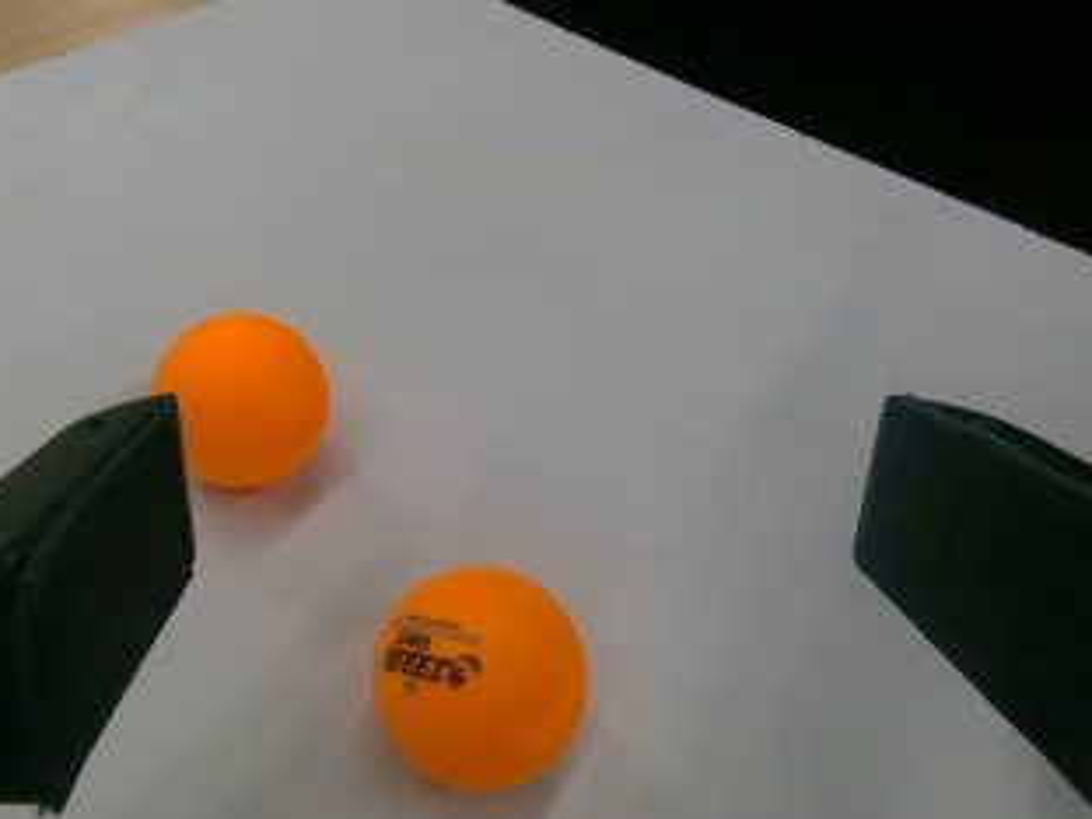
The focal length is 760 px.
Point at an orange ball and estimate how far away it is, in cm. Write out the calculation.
Location: (477, 656)
Edge pixels: (479, 568), (479, 789)
Span in pixels = 789 - 568 = 221 px
Actual span ≈ 3.8 cm
Distance = focal length × actual span / span in pixels = 760 × 3.8 / 221 = 13.1 cm
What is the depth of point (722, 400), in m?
0.227
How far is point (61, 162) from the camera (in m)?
0.256
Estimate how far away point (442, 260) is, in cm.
25.0
